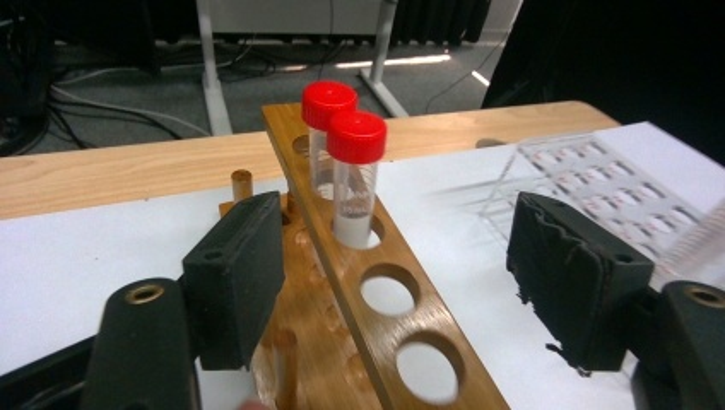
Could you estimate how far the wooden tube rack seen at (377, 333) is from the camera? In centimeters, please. Maybe 12.3 cm.
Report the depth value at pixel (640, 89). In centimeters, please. 104.0 cm from the camera.
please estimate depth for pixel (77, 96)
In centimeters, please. Its depth is about 139.2 cm.
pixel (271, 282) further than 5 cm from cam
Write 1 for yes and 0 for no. 1
